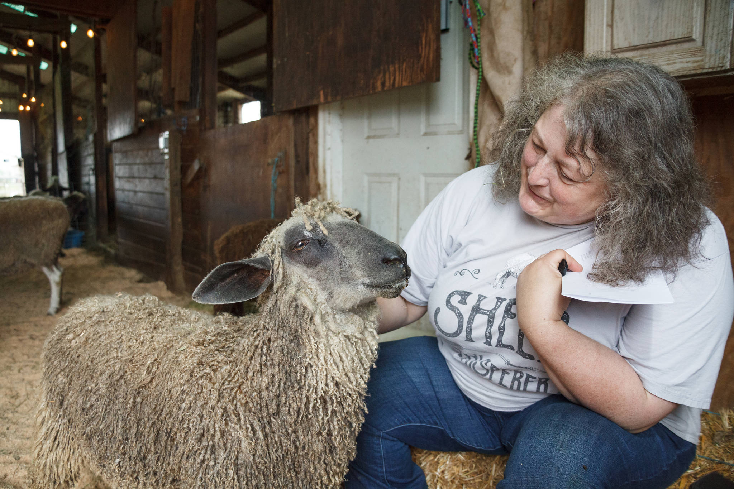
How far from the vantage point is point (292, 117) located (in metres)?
4.00

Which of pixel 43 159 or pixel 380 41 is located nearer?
pixel 380 41

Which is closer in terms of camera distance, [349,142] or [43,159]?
[349,142]

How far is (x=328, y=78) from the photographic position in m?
3.37

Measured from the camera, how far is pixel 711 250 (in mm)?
1267

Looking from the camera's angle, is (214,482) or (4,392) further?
(4,392)

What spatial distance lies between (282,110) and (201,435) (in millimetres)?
3109

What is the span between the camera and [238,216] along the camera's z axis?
193 inches

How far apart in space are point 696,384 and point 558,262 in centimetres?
47

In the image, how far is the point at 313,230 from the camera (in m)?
1.45

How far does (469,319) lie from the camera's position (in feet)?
4.92

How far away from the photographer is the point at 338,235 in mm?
1442

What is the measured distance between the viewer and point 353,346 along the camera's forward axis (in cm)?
144

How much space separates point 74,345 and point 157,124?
5.20 metres

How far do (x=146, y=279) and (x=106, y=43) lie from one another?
3929 mm

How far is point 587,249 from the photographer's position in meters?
1.39

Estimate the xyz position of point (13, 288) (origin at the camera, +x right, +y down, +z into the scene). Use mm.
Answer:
(-4752, 593, 6152)

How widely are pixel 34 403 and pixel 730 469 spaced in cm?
375

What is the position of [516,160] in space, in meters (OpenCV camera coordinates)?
(0.51, -0.29, 1.57)

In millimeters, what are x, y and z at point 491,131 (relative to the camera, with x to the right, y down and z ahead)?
(686, -624, 2521)

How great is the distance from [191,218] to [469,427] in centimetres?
507

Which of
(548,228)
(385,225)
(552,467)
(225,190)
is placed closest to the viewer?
(552,467)

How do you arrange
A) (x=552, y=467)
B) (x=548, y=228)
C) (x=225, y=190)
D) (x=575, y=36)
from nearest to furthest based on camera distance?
(x=552, y=467) → (x=548, y=228) → (x=575, y=36) → (x=225, y=190)
